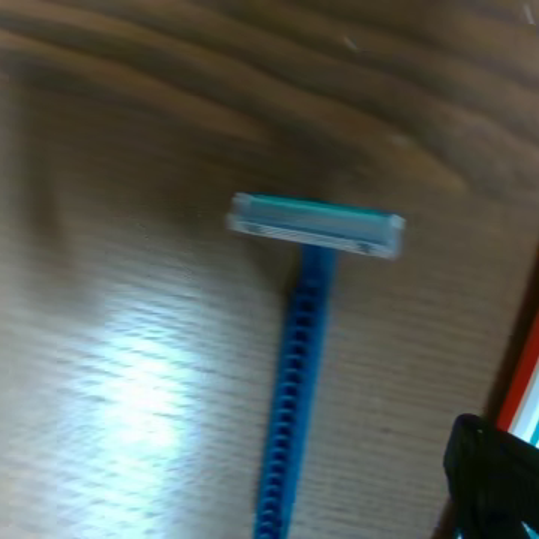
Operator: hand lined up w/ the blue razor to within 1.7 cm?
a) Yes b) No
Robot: b
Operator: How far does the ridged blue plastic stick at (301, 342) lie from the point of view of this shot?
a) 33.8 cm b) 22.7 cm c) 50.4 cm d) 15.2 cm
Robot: d
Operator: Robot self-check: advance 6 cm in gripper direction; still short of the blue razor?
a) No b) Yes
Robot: a
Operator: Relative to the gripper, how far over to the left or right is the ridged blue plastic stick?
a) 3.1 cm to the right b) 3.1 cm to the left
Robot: a
